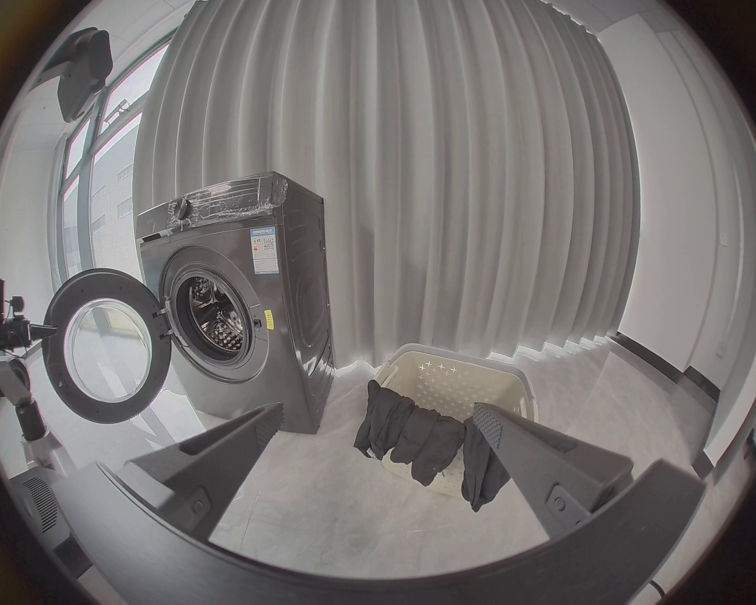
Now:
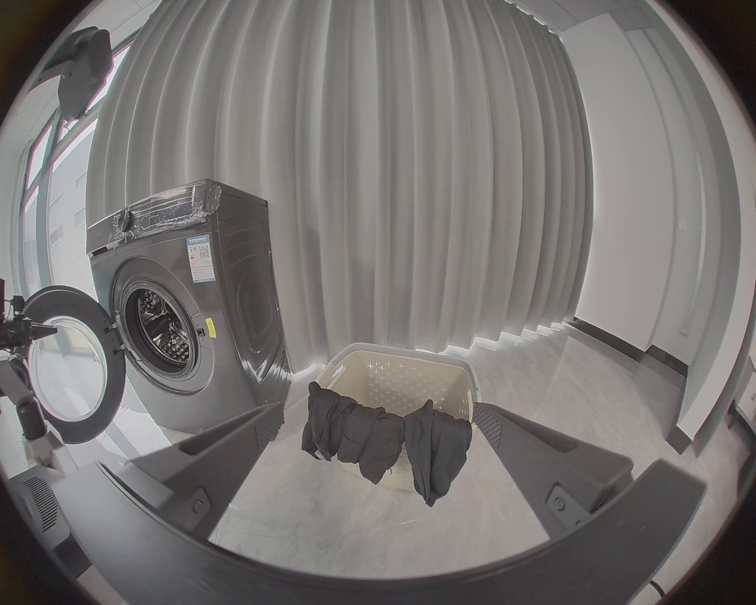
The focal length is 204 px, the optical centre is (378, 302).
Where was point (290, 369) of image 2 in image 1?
[334, 364]
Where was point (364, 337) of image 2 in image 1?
[411, 338]
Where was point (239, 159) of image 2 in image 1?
[294, 156]
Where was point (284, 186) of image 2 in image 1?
[340, 184]
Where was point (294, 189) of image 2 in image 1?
[349, 187]
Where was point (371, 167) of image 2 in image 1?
[427, 169]
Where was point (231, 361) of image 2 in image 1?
[286, 353]
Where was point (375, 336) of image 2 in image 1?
[421, 338]
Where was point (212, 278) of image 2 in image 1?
[275, 270]
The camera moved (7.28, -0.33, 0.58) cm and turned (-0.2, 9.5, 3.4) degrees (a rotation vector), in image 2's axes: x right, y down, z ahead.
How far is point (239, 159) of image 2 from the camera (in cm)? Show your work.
Match in image 1: (294, 156)
Lens distortion: too large to triangulate
Depth by eye ≈ 65.5 cm
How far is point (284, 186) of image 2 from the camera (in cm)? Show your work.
Match in image 1: (340, 184)
Lens distortion: too large to triangulate
Depth by eye ≈ 73.2 cm
